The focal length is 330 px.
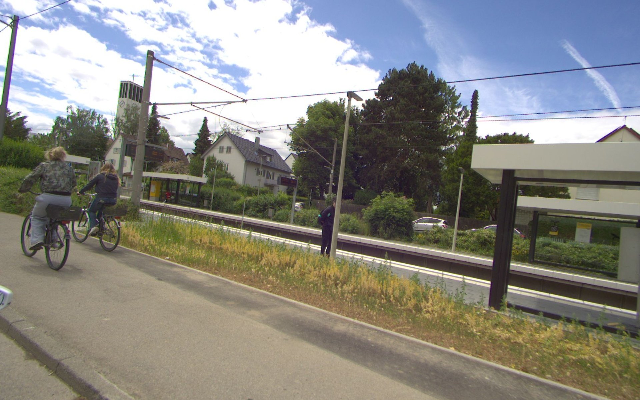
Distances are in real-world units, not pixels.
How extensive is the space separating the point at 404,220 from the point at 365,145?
57.0 feet

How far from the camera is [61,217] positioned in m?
4.94

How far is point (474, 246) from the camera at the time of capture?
17.4 metres

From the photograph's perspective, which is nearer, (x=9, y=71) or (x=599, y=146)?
(x=599, y=146)

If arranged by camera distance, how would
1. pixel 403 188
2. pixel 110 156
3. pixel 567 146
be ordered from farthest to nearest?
1. pixel 110 156
2. pixel 403 188
3. pixel 567 146

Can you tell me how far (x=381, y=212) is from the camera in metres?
20.4

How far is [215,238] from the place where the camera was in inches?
333

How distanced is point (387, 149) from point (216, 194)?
16831mm

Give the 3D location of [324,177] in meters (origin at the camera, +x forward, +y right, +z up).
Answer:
(37.10, 0.31, 3.37)

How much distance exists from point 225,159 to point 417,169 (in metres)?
33.6

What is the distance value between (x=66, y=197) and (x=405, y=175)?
101 ft

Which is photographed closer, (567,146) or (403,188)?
(567,146)

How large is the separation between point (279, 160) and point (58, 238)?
191ft

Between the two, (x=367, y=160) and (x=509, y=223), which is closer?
(x=509, y=223)

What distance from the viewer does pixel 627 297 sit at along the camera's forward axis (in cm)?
1177

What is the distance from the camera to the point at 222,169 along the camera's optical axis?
166 ft

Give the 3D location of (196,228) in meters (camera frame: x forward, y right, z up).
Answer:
(8.99, -3.42, -0.50)

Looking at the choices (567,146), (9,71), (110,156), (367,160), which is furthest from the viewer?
(110,156)

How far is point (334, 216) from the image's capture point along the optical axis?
8.34 metres

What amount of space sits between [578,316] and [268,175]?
53539 millimetres

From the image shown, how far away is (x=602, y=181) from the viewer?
16.4 feet

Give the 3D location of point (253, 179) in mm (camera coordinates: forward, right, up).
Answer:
(53610, -11053, 4642)

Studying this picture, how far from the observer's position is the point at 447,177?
2653cm
